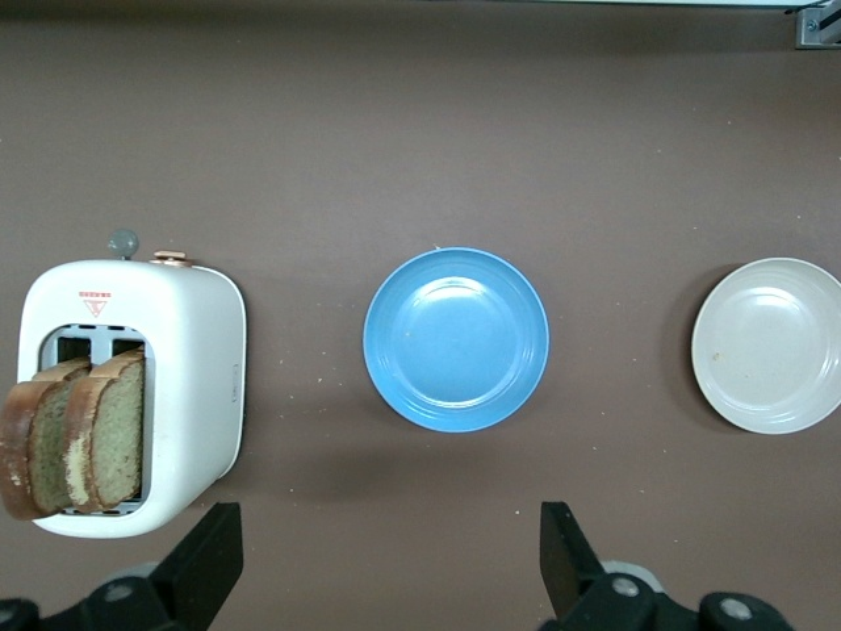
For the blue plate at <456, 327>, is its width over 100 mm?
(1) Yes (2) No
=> 1
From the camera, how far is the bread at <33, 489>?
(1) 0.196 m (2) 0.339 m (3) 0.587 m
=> 2
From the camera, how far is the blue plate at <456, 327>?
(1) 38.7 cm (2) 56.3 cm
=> 2
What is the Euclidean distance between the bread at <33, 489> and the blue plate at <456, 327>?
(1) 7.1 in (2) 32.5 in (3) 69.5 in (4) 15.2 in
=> 4
